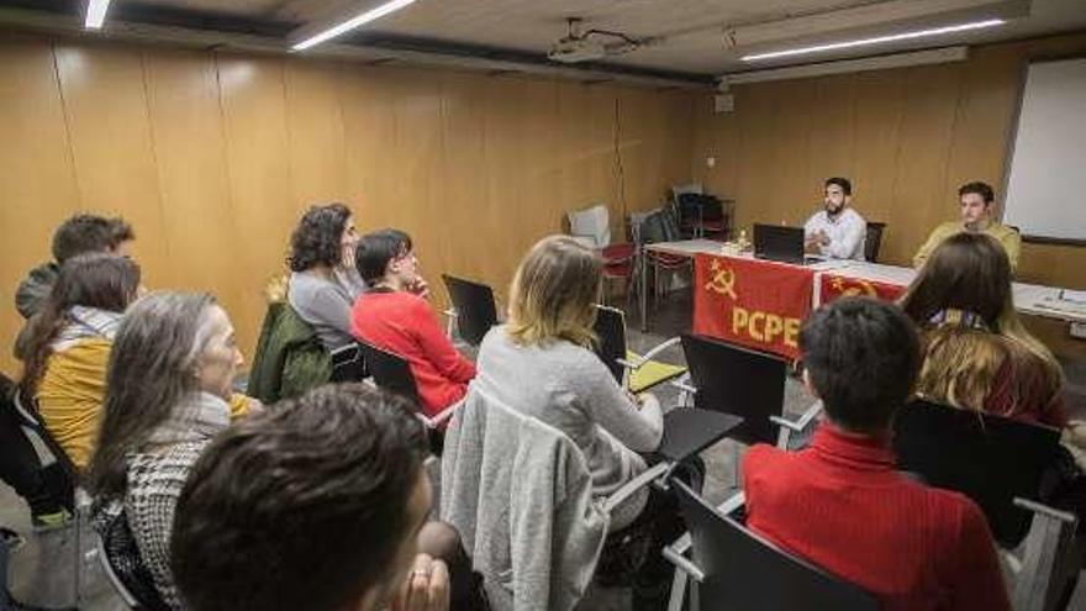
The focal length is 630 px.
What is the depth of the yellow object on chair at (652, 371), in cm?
259.8
